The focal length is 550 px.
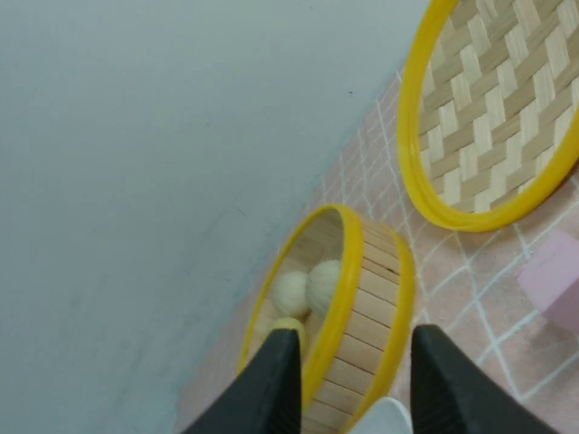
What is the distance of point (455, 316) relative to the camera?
1.218 feet

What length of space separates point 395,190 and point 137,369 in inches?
30.35

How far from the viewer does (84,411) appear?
1197mm

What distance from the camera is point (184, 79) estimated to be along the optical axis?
31.11 inches

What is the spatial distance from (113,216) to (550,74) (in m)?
0.735

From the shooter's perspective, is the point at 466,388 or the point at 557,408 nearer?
the point at 466,388

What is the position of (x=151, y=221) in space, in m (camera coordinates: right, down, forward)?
(-0.227, 0.008, 0.927)

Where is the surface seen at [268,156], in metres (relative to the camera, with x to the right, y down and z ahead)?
(-0.033, -0.093, 0.848)

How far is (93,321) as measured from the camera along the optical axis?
41.58 inches

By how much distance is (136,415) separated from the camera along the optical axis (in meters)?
1.198

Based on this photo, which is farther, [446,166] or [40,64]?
[40,64]

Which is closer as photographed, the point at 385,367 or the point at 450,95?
the point at 385,367

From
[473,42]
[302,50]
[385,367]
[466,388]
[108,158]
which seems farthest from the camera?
[108,158]

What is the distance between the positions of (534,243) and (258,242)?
0.646 m

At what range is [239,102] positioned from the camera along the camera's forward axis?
2.634 ft

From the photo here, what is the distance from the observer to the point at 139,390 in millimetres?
1157

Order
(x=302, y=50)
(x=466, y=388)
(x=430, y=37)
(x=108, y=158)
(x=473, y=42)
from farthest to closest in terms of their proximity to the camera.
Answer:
(x=108, y=158)
(x=302, y=50)
(x=430, y=37)
(x=473, y=42)
(x=466, y=388)

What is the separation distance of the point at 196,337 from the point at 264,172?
390mm

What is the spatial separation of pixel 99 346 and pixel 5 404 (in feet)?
0.890

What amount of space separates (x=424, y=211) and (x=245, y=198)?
48.6 cm

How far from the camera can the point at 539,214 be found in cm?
34.0

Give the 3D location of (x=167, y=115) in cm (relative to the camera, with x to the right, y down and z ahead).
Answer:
(-17.7, -14.9, 82.1)

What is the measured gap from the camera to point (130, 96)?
0.809m
